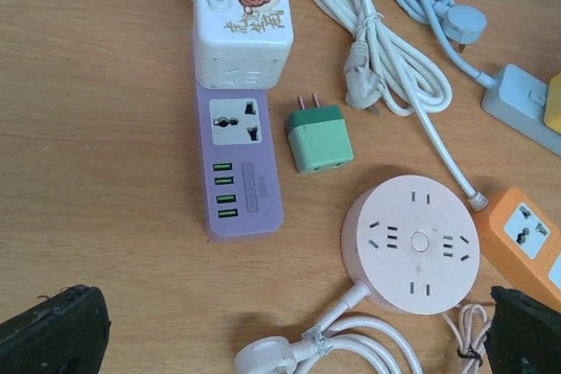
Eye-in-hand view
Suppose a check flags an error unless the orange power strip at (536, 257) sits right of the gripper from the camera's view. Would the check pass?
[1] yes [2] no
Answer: 1
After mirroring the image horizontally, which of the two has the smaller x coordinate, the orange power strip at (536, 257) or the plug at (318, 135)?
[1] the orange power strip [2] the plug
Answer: 1
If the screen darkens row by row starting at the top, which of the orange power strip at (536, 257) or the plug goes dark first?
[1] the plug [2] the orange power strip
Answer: 1
